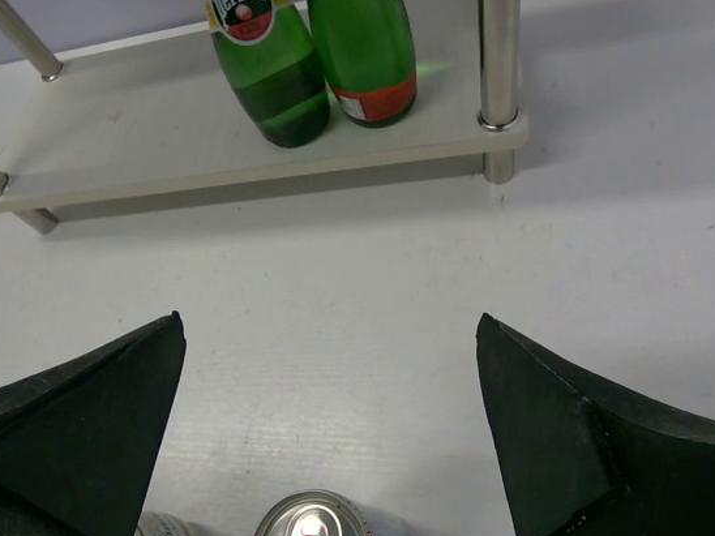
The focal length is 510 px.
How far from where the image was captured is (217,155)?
0.426 metres

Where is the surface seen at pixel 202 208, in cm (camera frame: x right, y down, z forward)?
(-14.9, -5.8, 49.0)

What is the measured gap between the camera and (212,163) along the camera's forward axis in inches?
16.65

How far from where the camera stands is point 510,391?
0.388 ft

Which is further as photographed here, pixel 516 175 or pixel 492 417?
pixel 516 175

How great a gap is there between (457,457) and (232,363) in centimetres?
18.3

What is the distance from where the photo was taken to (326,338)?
393 millimetres

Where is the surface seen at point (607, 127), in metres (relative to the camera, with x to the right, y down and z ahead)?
(0.207, -0.117, 0.426)

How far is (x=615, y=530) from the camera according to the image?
7.3cm

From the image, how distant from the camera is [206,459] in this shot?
14.51 inches

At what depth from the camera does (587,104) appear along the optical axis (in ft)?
1.447

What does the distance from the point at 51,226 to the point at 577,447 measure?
572 millimetres

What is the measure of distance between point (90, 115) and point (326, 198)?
0.837 feet

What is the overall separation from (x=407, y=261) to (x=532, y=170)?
0.129 m

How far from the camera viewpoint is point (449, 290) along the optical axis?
1.276 ft

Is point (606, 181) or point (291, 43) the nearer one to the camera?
point (291, 43)

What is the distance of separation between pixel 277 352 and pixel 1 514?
0.326 meters

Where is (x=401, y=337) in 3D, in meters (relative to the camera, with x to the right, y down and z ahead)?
(0.032, 0.051, 0.380)

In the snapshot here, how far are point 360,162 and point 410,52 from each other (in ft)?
0.282

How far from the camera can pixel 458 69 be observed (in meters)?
0.408

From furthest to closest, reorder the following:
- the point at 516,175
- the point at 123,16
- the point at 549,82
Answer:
the point at 123,16, the point at 549,82, the point at 516,175

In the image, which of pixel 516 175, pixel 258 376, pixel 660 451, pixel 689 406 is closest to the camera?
pixel 660 451
